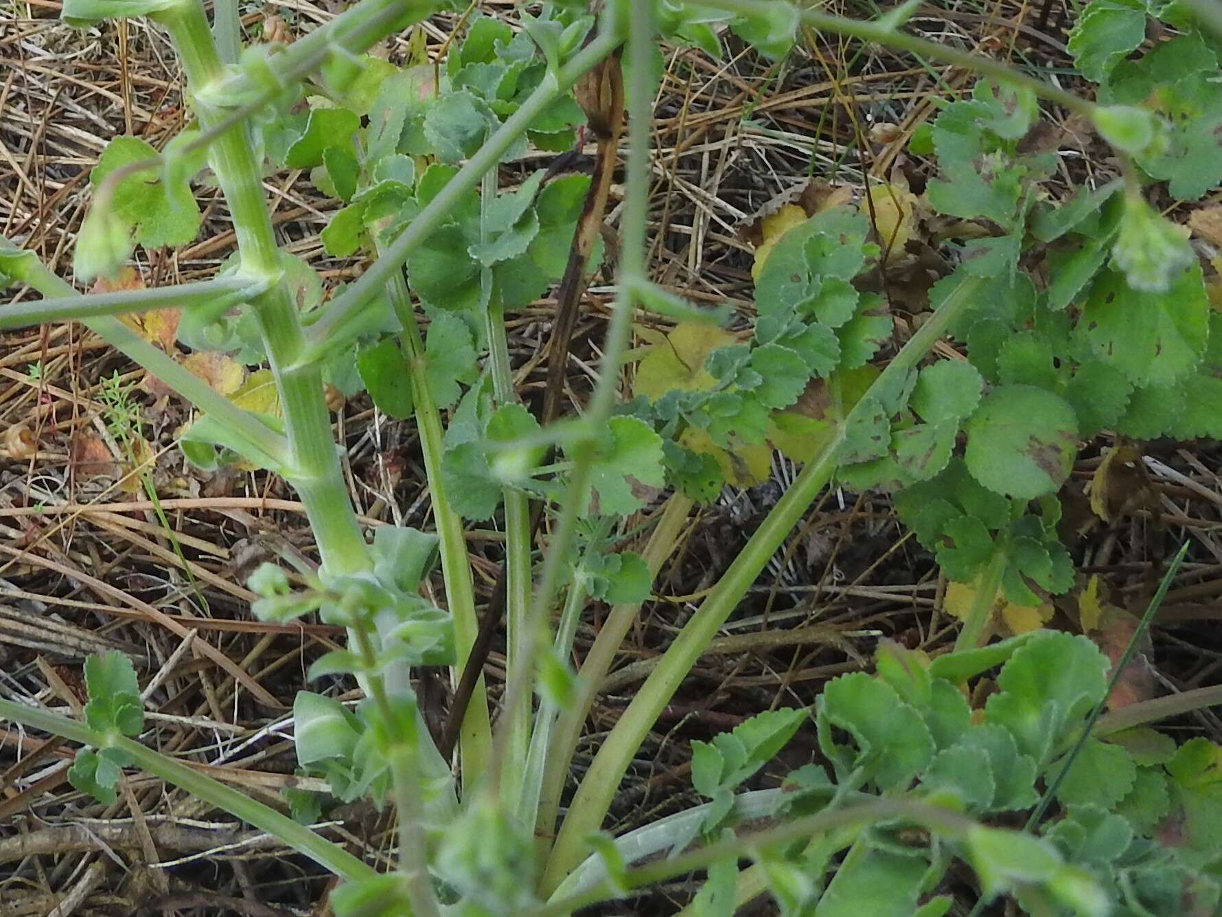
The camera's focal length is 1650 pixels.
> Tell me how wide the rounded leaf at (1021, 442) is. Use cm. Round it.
Approx. 3cm.
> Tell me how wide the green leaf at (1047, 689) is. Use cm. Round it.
Approx. 3cm.
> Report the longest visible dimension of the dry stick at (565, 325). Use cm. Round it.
Approx. 19cm.
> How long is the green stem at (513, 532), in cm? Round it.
Approx. 18cm.
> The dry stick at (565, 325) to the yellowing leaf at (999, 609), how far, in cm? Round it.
Approx. 15cm.
